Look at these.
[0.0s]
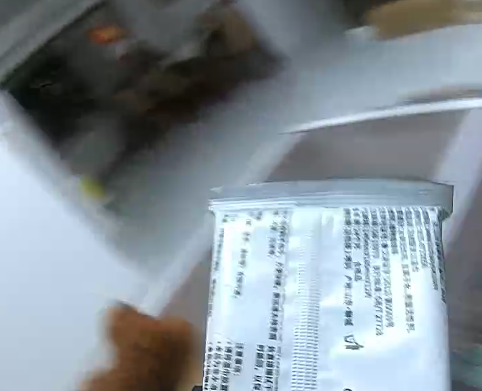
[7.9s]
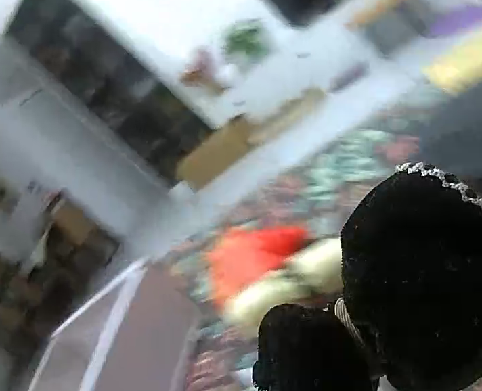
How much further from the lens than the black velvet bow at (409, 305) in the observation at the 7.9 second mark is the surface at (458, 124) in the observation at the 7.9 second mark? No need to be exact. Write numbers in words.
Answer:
seven centimetres
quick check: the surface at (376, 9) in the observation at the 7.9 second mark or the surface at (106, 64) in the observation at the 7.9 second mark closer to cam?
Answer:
the surface at (376, 9) in the observation at the 7.9 second mark
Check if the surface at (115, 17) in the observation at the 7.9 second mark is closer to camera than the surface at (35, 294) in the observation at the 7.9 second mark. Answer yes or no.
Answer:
yes
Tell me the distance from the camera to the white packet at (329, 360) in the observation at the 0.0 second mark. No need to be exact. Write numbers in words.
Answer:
ten centimetres
